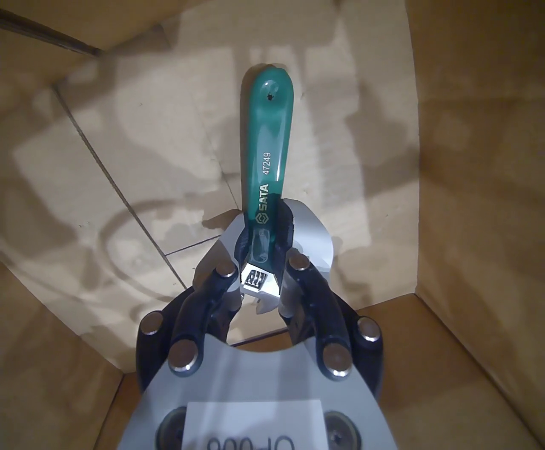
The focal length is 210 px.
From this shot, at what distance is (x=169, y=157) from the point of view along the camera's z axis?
11.11 inches

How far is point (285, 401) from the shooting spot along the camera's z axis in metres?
0.069

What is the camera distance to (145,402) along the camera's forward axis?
6.7 cm

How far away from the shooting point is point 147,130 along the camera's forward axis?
0.266m

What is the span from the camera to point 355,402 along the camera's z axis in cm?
7.0

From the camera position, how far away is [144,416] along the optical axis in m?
0.065

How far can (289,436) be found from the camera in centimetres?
6.1

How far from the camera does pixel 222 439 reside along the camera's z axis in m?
0.060
